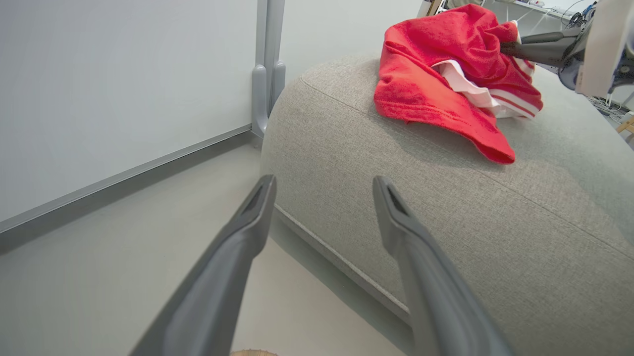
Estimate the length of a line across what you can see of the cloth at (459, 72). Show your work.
Real span ≈ 20.1 cm
Edges: (384, 41), (542, 107)
Apparent span = √((542 - 384)² + (107 - 41)²) = 171 px
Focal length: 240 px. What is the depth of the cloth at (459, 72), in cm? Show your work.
Depth = focal length · real span / apparent span = 240 · 20.1 / 171 = 28.2 cm
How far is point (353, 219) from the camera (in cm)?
31.6
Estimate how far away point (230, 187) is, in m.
0.576
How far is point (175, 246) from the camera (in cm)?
44.1
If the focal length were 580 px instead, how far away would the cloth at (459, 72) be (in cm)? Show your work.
Depth = focal length · real span / apparent span = 580 · 20.1 / 171 = 68.2 cm
